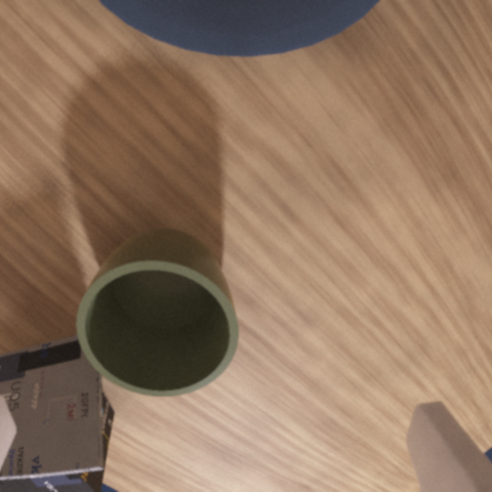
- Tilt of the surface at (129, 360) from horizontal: 87 degrees
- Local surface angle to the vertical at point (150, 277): 90 degrees
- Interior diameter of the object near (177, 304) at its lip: 0.081 m
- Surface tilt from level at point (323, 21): 16 degrees
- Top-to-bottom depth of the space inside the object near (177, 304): 0.061 m
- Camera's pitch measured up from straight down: 23 degrees
